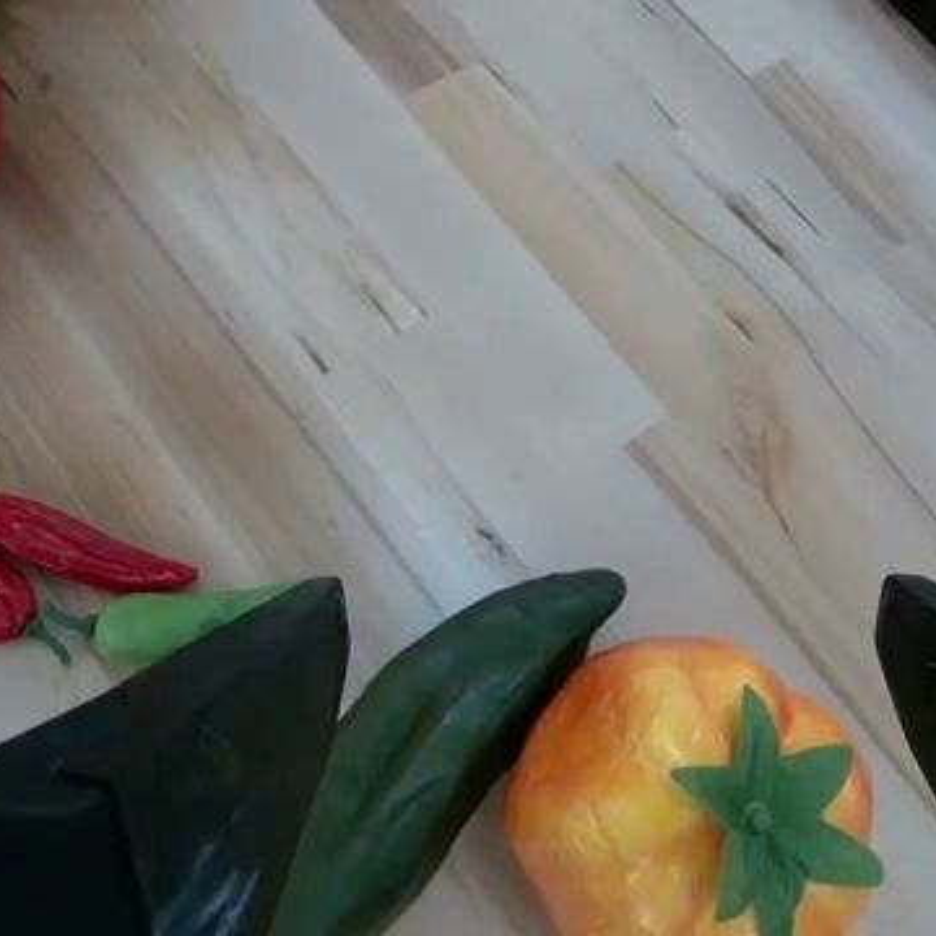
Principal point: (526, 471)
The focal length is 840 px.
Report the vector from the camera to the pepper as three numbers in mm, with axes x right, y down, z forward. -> [31, 62, 166]
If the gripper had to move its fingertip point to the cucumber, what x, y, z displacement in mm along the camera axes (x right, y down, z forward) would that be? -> [-34, 42, 89]
